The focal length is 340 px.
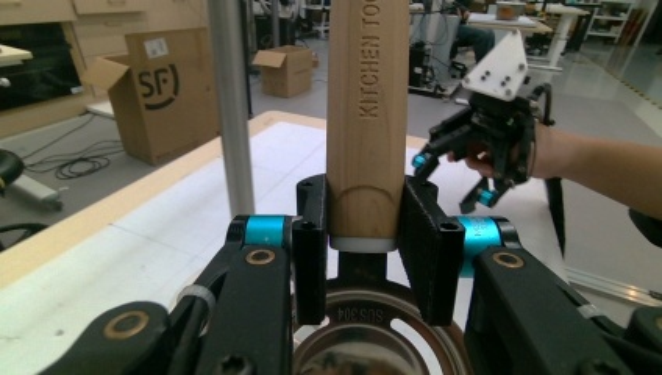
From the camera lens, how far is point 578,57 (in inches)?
201.32

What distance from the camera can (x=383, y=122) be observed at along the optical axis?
85 mm

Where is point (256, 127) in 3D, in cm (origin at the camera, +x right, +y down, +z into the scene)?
(-15.1, -12.2, 68.6)

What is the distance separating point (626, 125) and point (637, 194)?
10.235 ft

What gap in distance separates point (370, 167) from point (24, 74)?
283.7 centimetres

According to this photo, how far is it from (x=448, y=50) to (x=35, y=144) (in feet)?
10.732

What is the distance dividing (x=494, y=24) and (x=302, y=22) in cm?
222.2

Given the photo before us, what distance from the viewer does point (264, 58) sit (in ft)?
9.167

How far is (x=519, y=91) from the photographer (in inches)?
12.76

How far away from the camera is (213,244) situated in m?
0.381

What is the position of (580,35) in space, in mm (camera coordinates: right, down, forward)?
(3707, -2273, 5008)

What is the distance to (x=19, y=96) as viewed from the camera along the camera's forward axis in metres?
2.087

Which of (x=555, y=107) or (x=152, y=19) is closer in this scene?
(x=152, y=19)

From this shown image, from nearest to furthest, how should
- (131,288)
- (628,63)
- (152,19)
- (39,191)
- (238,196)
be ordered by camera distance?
1. (238,196)
2. (131,288)
3. (39,191)
4. (152,19)
5. (628,63)

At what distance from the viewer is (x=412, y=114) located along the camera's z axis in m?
2.753

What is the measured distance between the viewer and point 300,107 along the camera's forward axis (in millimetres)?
2716

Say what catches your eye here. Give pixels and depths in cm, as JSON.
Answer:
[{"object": "wooden handle", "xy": [367, 117], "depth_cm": 8.5}]

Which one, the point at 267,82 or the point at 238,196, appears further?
the point at 267,82
